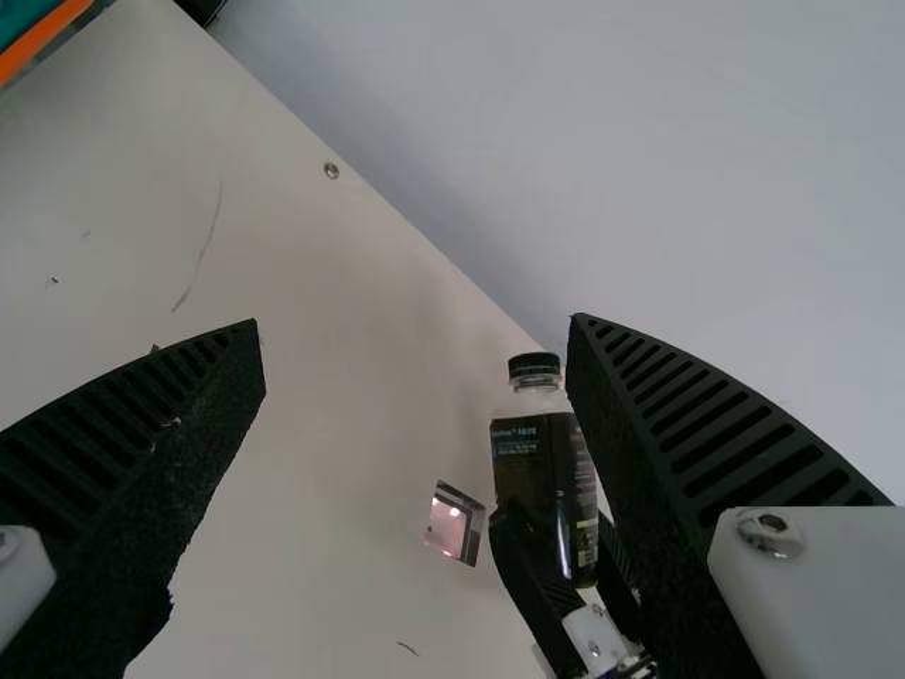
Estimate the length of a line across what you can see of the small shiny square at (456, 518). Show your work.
Real size ~ 5.2 cm
Endpoints: (449, 556), (462, 492)
Apparent size = sqrt((462 - 449)**2 + (556 - 492)**2) = 65 px
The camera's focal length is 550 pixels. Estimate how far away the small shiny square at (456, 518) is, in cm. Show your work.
Distance = focal length * real size / apparent size = 550 * 5.2 / 65 = 44.0 cm
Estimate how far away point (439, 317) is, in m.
0.514
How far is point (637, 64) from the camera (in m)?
0.424
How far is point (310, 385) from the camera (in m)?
0.390
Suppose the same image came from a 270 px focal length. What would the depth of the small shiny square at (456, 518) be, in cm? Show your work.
Distance = focal length * real size / apparent size = 270 * 5.2 / 65 = 21.6 cm
